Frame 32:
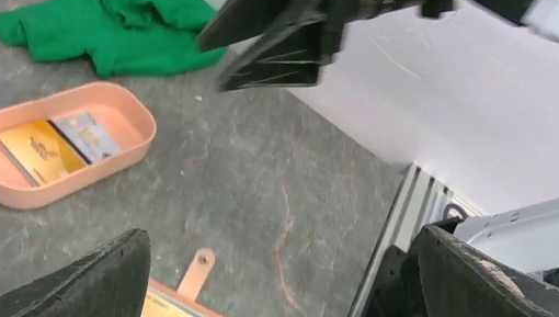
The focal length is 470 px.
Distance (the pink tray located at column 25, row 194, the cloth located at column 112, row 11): 35.3 cm
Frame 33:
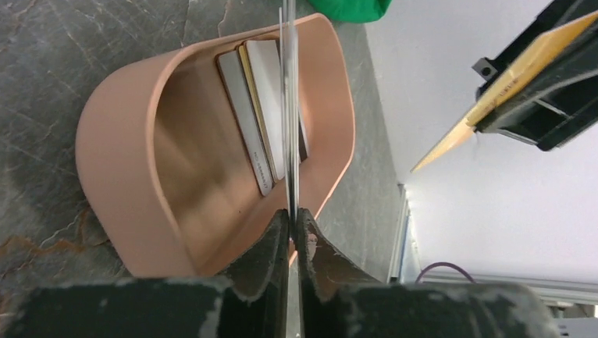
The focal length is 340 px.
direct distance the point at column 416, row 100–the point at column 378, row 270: 28.7 cm
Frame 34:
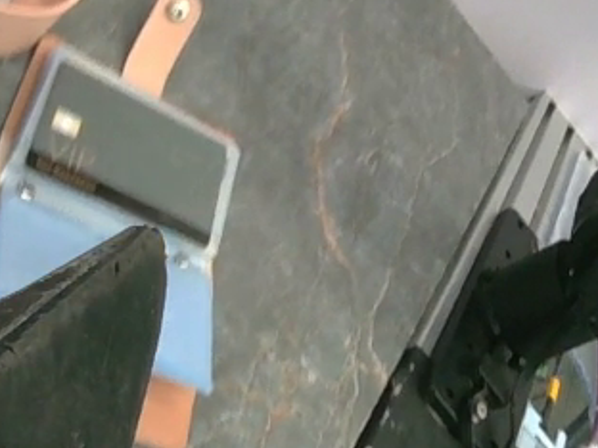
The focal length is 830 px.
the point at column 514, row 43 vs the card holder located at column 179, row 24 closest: the card holder located at column 179, row 24
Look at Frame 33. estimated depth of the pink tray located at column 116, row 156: 9.6 cm
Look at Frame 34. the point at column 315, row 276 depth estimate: 43.2 cm
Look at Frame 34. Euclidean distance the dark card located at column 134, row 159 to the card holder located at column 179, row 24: 8.4 cm
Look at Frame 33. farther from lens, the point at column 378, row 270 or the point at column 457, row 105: the point at column 457, row 105
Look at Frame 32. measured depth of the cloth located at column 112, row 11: 69.8 cm
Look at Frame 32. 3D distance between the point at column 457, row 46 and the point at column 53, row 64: 55.3 cm
